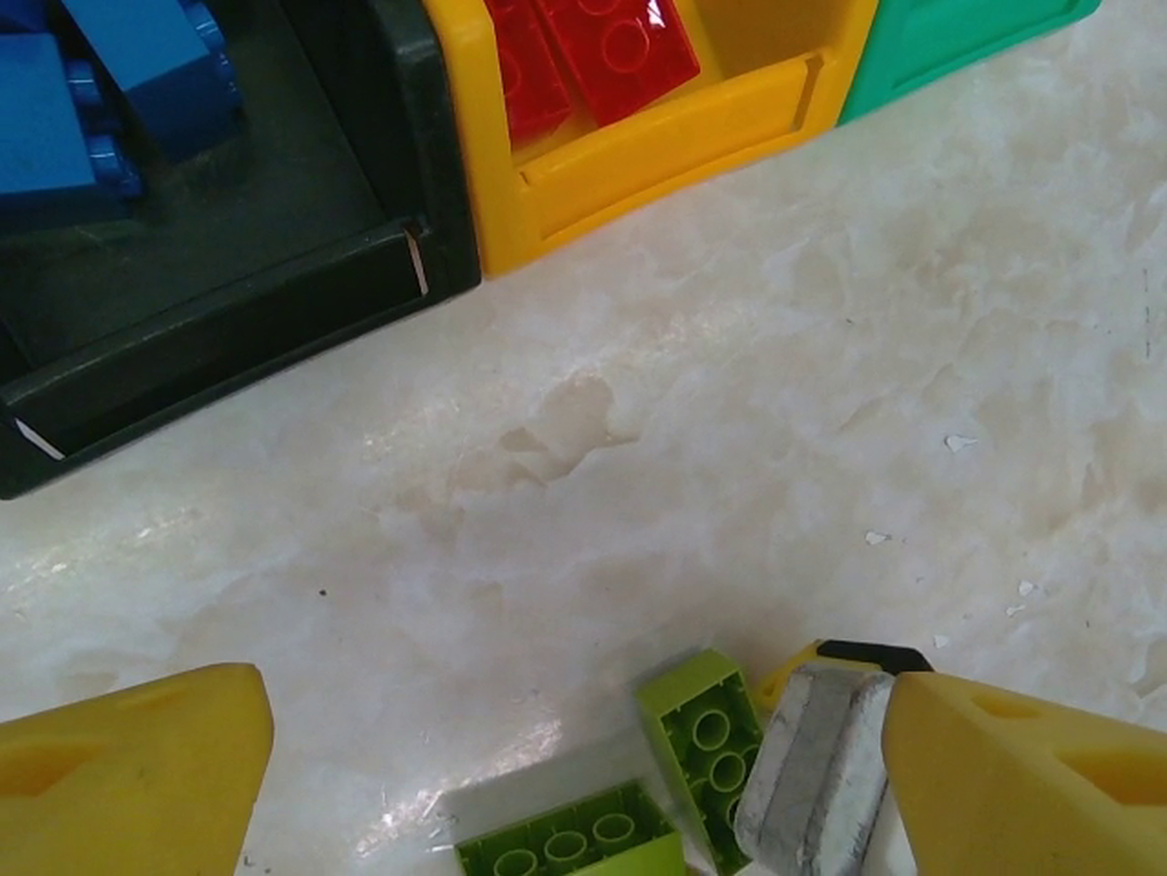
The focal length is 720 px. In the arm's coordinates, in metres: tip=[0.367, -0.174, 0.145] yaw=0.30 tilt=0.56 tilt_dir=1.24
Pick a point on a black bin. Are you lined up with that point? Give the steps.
Black bin: at (274, 311)
Going straight down, the gripper lands at: (425, 553)
Gap right in the image: about -0.040 m
Gap up in the image: about 0.064 m
Image right, in the arm's axes = (cos(yaw), sin(yaw)) = (cos(0.30), sin(0.30)) = (0.955, 0.296)
Image up, in the arm's axes = (-sin(yaw), cos(yaw)) = (-0.296, 0.955)
Move = gap right * image right + gap up * image up = -0.040 * (0.955, 0.296) + 0.064 * (-0.296, 0.955) = (-0.057, 0.049) m
Target = tip + move = (0.367, -0.174) + (-0.057, 0.049) = (0.310, -0.125) m
Length of the move = sqrt((-0.057)^2 + 0.049^2) = 0.075 m
Lined up (within 0.02 m)? 0.075 >= 0.02, so no
